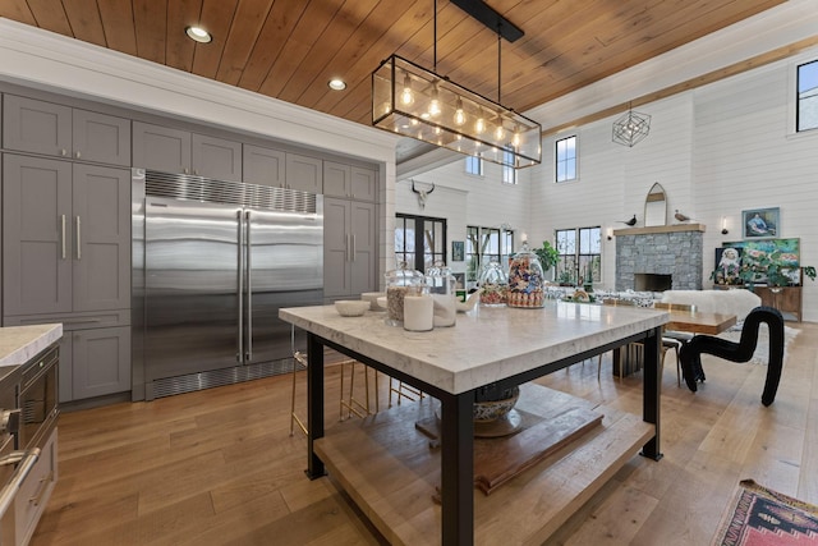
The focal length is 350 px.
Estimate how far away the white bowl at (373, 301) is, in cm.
190.3
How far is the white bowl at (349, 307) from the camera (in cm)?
170.9
